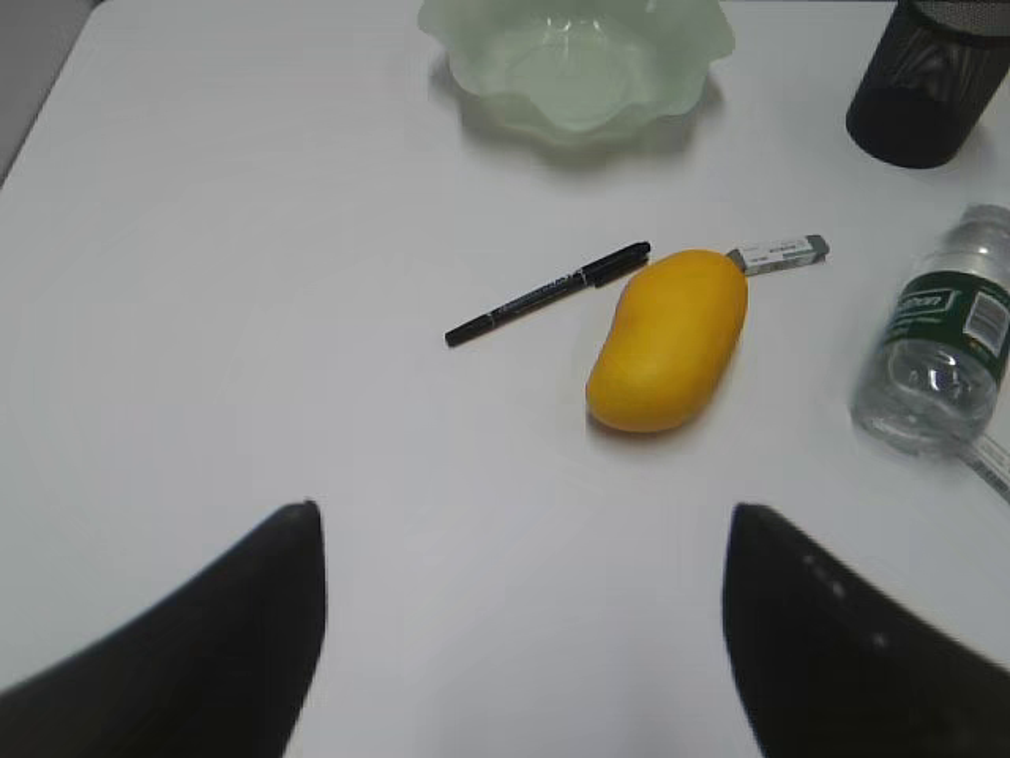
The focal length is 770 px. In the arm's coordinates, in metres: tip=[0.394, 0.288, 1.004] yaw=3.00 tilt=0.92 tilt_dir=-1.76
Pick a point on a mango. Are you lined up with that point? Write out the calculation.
Mango: at (682, 308)
Going straight down, the gripper lands at: (473, 729)
Error right in the image ≈ 0.094 m
Error up in the image ≈ 0.179 m
Image right, in the arm's axes = (cos(yaw), sin(yaw)) = (cos(3.00), sin(3.00)) = (-0.990, 0.141)
Image up, in the arm's axes = (-sin(yaw), cos(yaw)) = (-0.141, -0.990)
Move = error right · image right + error up · image up = 0.094 · (-0.990, 0.141) + 0.179 · (-0.141, -0.990) = (-0.118, -0.164) m
Goal = tip + move = (0.394, 0.288) + (-0.118, -0.164) = (0.276, 0.124) m
Length of the move = √((-0.118)² + (-0.164)²) = 0.202 m
Lined up (within 0.02 m)? 0.202 ≥ 0.02, so no
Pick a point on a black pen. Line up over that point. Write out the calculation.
Black pen: at (602, 272)
Going straight down, the gripper lands at: (473, 729)
Error right in the image ≈ 0.068 m
Error up in the image ≈ 0.241 m
Image right, in the arm's axes = (cos(yaw), sin(yaw)) = (cos(3.00), sin(3.00)) = (-0.990, 0.141)
Image up, in the arm's axes = (-sin(yaw), cos(yaw)) = (-0.141, -0.990)
Move = error right · image right + error up · image up = 0.068 · (-0.990, 0.141) + 0.241 · (-0.141, -0.990) = (-0.101, -0.229) m
Goal = tip + move = (0.394, 0.288) + (-0.101, -0.229) = (0.293, 0.059) m
Length of the move = √((-0.101)² + (-0.229)²) = 0.250 m
Already lined up (within 0.02 m)? 0.250 ≥ 0.02, so no
